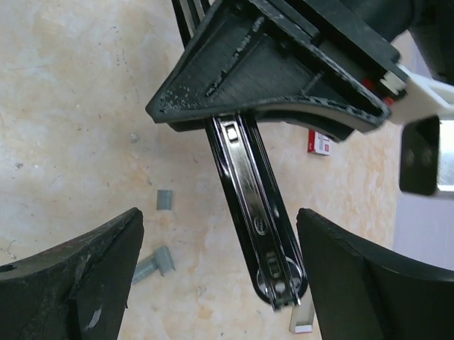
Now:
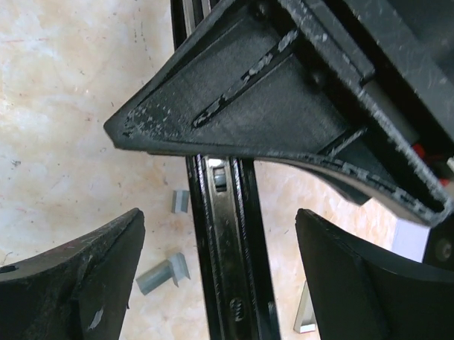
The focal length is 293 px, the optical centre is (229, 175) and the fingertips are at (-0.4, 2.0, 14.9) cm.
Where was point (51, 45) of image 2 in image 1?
[48, 70]
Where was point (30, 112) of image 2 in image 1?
[31, 124]
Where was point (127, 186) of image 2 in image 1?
[115, 185]
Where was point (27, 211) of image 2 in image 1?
[28, 206]
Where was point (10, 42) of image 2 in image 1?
[14, 70]
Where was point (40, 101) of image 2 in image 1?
[39, 115]
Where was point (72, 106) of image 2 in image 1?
[65, 118]
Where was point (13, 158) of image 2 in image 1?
[16, 161]
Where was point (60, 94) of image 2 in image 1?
[55, 109]
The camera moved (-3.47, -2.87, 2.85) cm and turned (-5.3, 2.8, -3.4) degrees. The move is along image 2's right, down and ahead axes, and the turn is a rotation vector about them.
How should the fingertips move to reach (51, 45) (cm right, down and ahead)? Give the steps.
Same point in image 1: (48, 70)
Lens distortion: small
Without the rotation = (48, 70) rotated by (5.3, -2.8, 3.4) degrees = (27, 22)
Shift in x = 27 - 51 = -24 px
Pixels from centre = 27 - 229 = -202 px
Depth = (focal length · move right - pixels from centre · move ahead) / shift = (293 · (-3.47) - (-202) · 2.85) / (-24) = (-1016.71 - (-575.7)) / (-24) = -441.01 / (-24) = 18.4 cm
Right of the camera ≈ -11.3 cm
Down from the camera ≈ -8.4 cm
Offset = (right, down, depth) - fingertips = (-11.3, -8.4, 18.4) - (-0.4, 2.0, 14.9) = (-10.9, -10.4, 3.5) cm
If I closed now, would that point be between the fingertips? no
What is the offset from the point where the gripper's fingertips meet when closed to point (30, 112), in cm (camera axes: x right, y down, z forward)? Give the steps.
Same point in image 1: (31, 124)
Lens distortion: small
Without the rotation = (31, 124) rotated by (5.3, -2.8, 3.4) degrees = (9, 80)
Shift in y = 80 - 112 = -32 px
Pixels from centre = 80 - 175 = -95 px
Depth = (focal length · move down - pixels from centre · move ahead) / shift = (293 · (-2.87) - (-95) · 2.85) / (-32) = (-840.91 - (-270.75)) / (-32) = -570.16 / (-32) = 17.8 cm
Right of the camera = (x - centre x) · depth / focal length = (30 - 229) · 17.8 / 293 = -12.1 cm
Down from the camera = (y - centre y) · depth / focal length = (112 - 175) · 17.8 / 293 = -3.8 cm
Offset = (right, down, depth) - fingertips = (-12.1, -3.8, 17.8) - (-0.4, 2.0, 14.9) = (-11.7, -5.8, 2.9) cm
If I closed now, would that point be between the fingertips? no
